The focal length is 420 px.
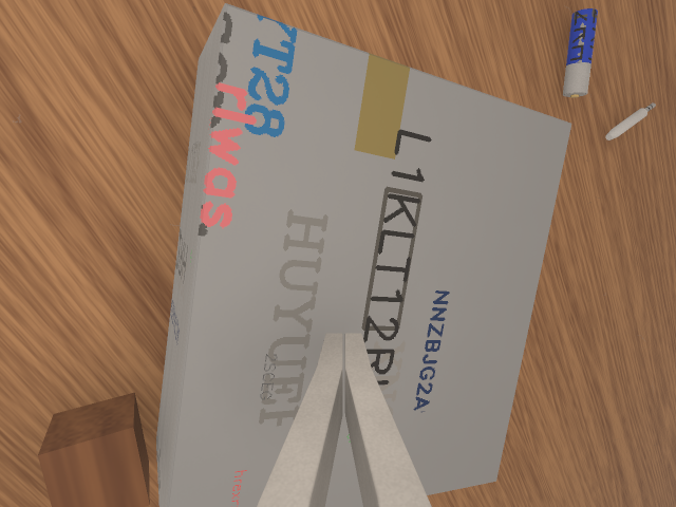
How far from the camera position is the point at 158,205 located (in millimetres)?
186

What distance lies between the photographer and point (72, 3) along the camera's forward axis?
161mm

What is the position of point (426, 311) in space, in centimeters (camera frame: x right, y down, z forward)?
(3.7, 2.4, 17.3)

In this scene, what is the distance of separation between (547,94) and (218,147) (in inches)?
9.36

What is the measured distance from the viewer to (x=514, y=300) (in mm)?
195

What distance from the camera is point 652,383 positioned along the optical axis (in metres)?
0.388

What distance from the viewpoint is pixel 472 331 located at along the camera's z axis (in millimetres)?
186

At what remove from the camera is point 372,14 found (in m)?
0.213

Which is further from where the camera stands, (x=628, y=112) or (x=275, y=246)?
(x=628, y=112)

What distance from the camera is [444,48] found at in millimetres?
234

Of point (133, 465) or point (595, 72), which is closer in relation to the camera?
point (133, 465)

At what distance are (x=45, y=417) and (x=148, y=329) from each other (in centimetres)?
5.5

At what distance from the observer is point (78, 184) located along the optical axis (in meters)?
0.172

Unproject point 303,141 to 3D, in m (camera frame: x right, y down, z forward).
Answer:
(-0.012, -0.038, 0.139)

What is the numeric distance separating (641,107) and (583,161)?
72 millimetres

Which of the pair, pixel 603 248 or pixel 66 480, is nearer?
pixel 66 480

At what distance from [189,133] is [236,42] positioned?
0.071 meters
